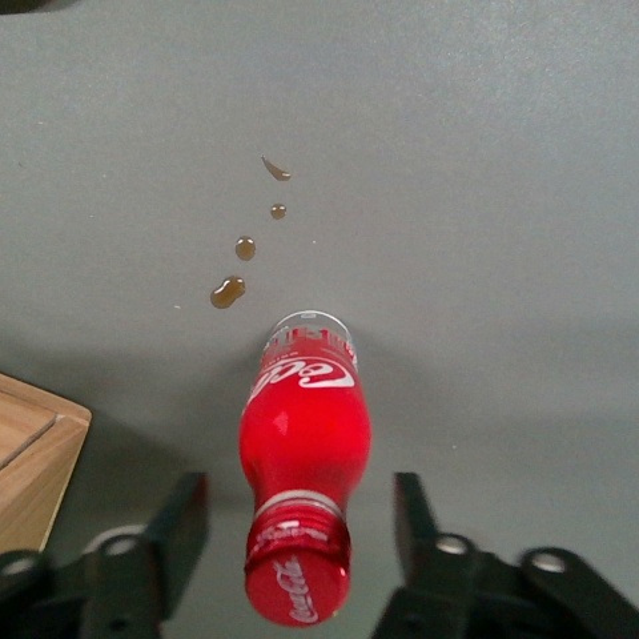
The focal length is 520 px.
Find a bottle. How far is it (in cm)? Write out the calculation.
Pixel: (306, 420)
Edges: (242, 469), (364, 469)
Span in the image = 364 − 242 = 122 px
Real span ≈ 4.3 cm
Distance = focal length × real span / span in the image = 520 × 4.3 / 122 = 18.3 cm
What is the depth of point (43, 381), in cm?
30.5
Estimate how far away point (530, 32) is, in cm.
26.7
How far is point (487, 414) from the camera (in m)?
0.322
